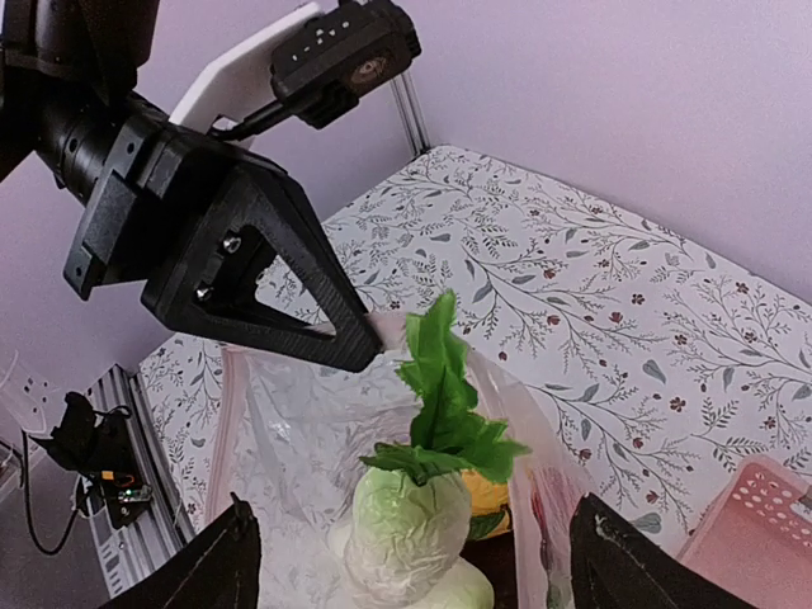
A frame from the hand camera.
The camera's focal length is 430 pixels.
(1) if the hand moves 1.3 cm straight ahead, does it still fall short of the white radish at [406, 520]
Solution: yes
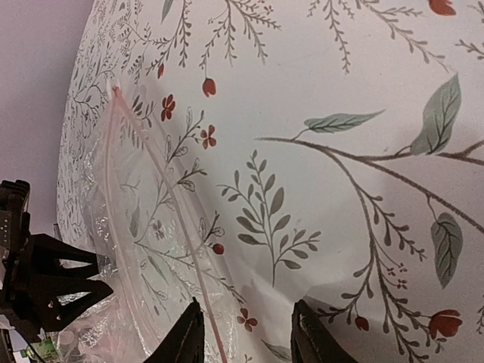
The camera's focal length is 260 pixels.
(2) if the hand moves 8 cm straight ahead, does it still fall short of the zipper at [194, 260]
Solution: no
